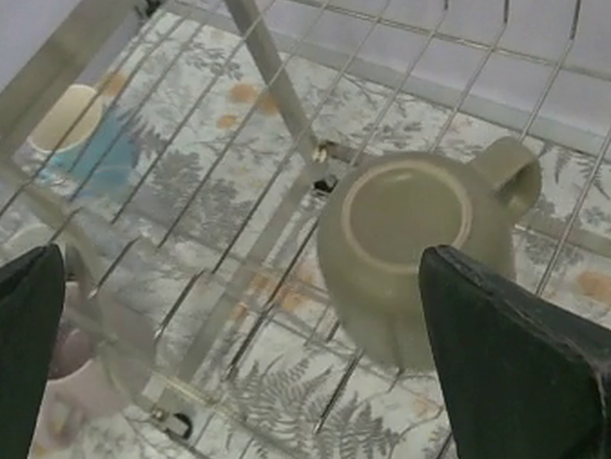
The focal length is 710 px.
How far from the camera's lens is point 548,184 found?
2.132 feet

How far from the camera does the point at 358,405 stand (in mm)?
596

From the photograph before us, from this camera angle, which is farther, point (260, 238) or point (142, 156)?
point (142, 156)

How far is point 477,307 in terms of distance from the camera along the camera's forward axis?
115mm

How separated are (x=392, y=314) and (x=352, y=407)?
0.39 metres

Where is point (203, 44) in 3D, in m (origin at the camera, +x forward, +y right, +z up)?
(0.828, -0.122, 0.221)

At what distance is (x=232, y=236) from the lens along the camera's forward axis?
2.287ft

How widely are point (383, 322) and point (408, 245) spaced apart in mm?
27

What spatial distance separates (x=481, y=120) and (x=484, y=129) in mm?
13

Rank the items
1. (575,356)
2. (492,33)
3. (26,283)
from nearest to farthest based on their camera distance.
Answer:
(575,356) < (26,283) < (492,33)

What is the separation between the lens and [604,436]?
77mm

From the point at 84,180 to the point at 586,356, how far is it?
666mm

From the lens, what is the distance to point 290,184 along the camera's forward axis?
708mm

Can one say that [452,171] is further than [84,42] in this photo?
No

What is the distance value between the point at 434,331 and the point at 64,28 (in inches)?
11.20

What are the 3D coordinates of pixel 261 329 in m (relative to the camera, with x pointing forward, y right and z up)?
(0.645, -0.040, -0.088)

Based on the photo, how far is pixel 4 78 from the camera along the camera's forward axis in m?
0.79

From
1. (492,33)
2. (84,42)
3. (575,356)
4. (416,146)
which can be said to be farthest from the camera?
(416,146)

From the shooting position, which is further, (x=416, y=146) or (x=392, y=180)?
(x=416, y=146)

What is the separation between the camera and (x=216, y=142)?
29.74 inches

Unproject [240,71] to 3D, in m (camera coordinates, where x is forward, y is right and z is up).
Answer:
(0.795, -0.075, 0.180)

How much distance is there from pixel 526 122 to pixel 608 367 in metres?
0.64

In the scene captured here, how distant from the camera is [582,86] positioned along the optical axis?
63.3 cm
